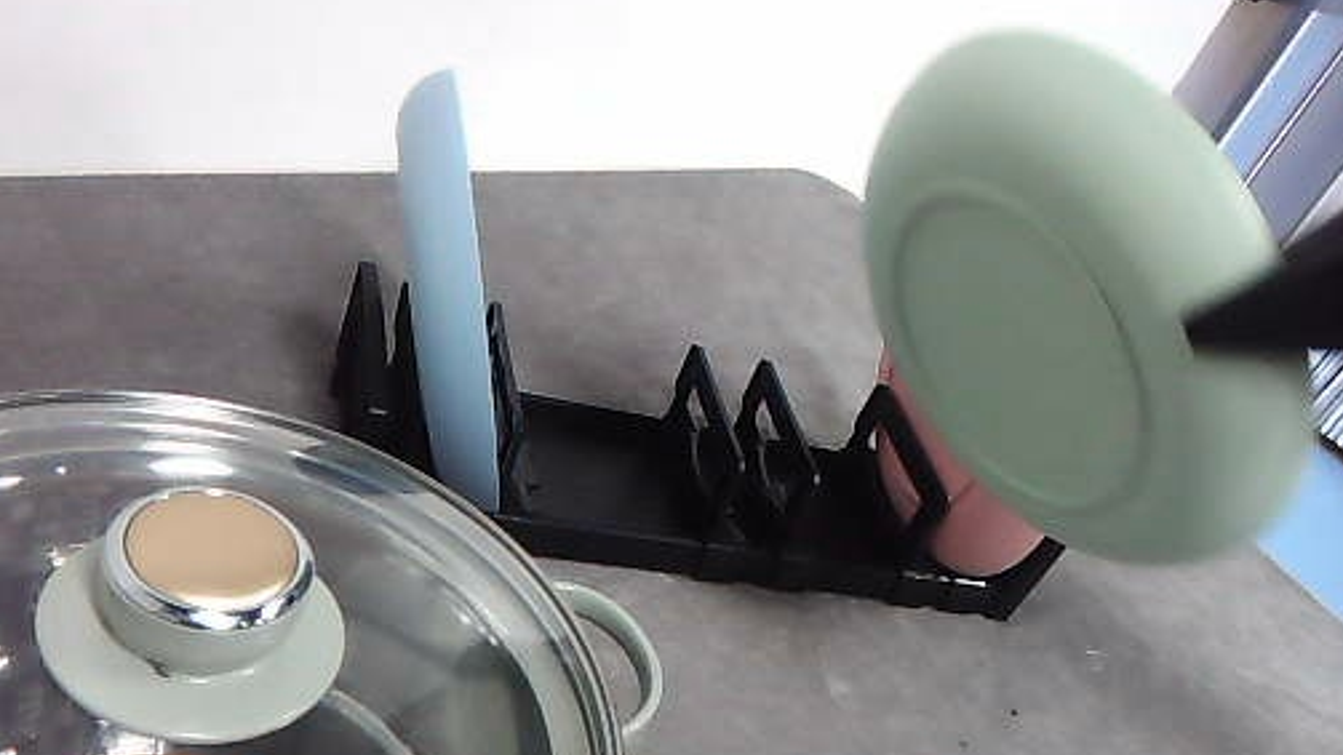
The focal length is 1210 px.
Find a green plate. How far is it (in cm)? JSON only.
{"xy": [1053, 212], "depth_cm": 34.2}
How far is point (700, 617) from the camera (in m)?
0.64
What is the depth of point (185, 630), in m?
0.28
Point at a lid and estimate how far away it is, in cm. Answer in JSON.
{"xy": [455, 740], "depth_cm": 43.2}
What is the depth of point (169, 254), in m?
0.69
